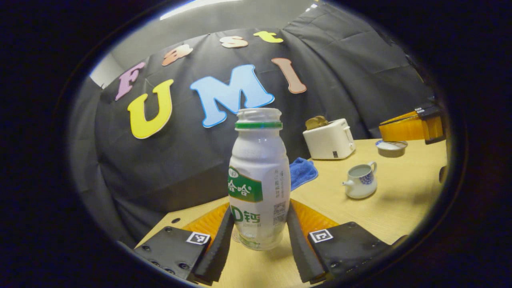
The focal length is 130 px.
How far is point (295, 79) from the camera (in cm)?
63.8
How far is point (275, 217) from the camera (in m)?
0.10
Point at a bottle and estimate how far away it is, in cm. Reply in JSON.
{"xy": [259, 179], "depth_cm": 8.8}
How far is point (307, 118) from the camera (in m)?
0.64
